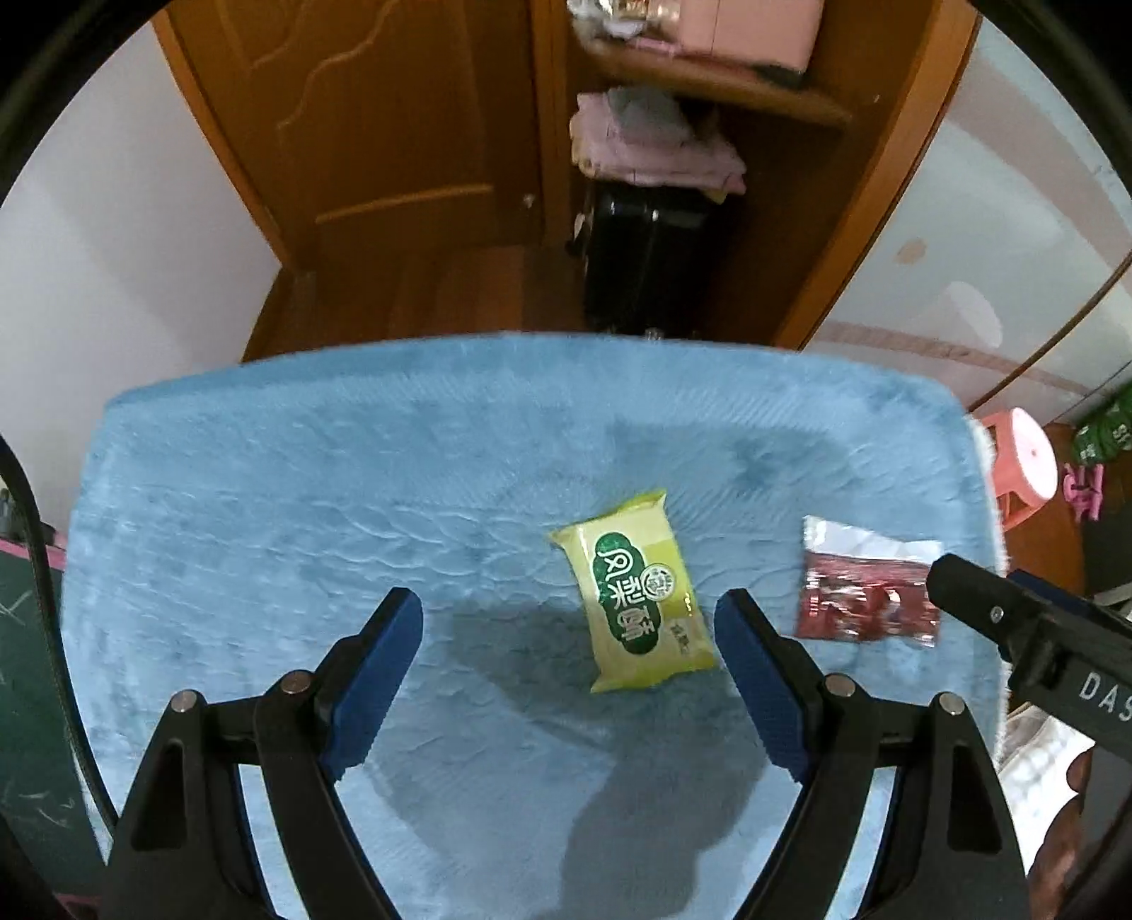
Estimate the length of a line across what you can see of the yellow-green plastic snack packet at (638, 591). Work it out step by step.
Actual size ~ 3.9 cm
Edges: (585, 608), (688, 577)
Size in the image = sqrt((688 - 585)**2 + (608 - 577)**2) = 108 px
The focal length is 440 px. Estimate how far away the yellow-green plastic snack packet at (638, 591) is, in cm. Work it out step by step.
Depth = focal length * actual size / size in the image = 440 * 3.9 / 108 = 15.9 cm
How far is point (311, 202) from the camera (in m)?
0.878
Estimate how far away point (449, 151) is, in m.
0.819
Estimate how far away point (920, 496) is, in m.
0.165
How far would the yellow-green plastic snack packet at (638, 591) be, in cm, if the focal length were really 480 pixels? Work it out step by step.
Depth = focal length * actual size / size in the image = 480 * 3.9 / 108 = 17.3 cm
